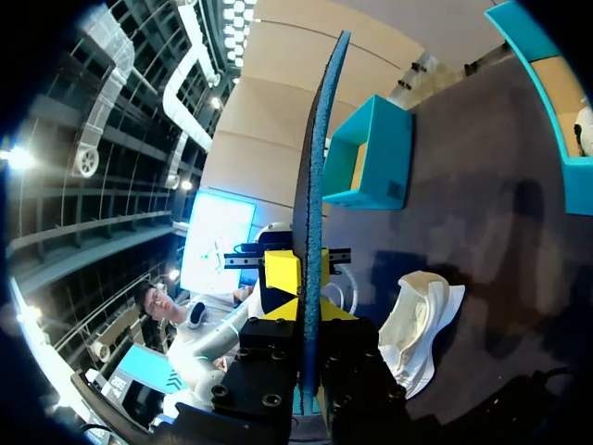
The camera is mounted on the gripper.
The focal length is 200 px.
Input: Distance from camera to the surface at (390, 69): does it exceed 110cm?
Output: yes
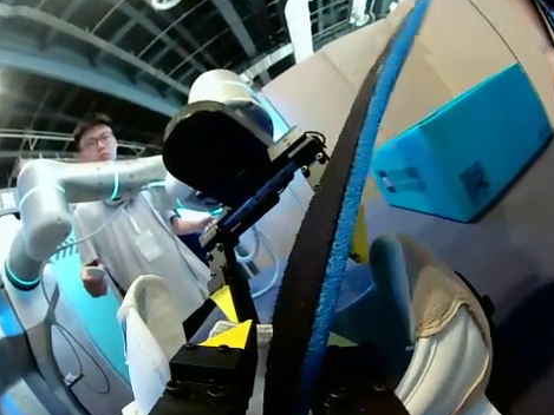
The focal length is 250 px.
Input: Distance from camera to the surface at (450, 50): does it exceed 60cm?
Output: yes
